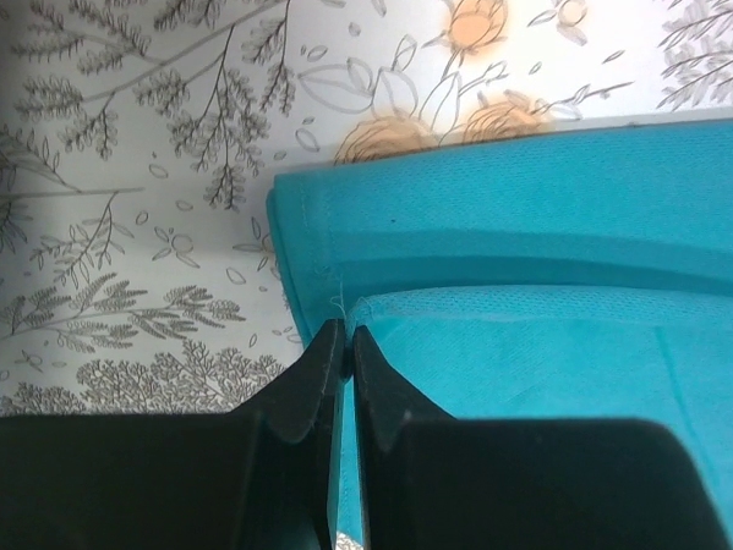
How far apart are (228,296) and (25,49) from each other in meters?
0.11

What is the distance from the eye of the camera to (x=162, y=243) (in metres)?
0.19

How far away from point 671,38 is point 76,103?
20.0 cm

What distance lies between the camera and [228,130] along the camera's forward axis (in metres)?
0.17

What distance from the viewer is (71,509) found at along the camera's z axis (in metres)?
0.03

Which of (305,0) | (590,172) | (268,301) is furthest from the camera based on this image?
(268,301)

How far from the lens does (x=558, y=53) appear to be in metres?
0.16

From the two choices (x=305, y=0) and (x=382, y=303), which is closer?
(x=305, y=0)

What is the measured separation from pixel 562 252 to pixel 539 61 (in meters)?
0.07

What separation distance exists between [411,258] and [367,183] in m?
0.03

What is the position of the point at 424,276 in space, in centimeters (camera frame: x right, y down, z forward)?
(2.2, 0.1, 18.7)

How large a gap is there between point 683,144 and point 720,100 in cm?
1.7

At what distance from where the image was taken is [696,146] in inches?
6.66

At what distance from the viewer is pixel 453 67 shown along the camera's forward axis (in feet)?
0.52

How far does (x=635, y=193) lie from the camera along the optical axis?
175 millimetres

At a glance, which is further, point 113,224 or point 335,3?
point 113,224

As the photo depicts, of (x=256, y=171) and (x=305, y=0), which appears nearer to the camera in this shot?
(x=305, y=0)

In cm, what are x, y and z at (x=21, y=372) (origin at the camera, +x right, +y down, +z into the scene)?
(-16.1, 4.6, 21.7)

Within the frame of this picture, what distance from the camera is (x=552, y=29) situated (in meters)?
0.15

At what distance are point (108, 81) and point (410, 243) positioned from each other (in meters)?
0.12

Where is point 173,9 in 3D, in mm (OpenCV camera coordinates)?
(-62, -85, 150)

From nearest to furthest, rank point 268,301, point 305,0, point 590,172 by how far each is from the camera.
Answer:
point 305,0, point 590,172, point 268,301

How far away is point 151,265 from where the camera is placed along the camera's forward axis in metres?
0.19
